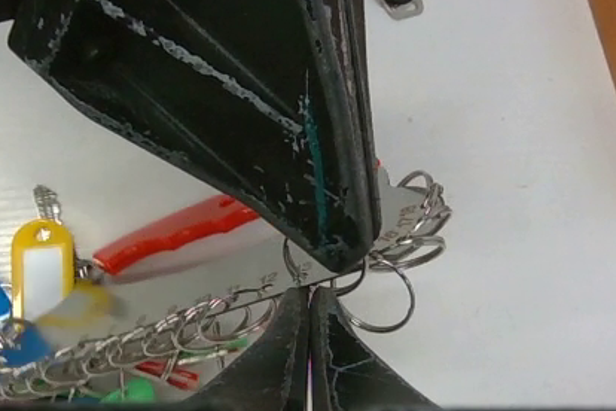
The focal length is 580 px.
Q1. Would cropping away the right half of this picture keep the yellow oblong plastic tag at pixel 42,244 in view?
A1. yes

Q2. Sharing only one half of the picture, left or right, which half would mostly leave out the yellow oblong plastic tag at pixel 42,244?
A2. right

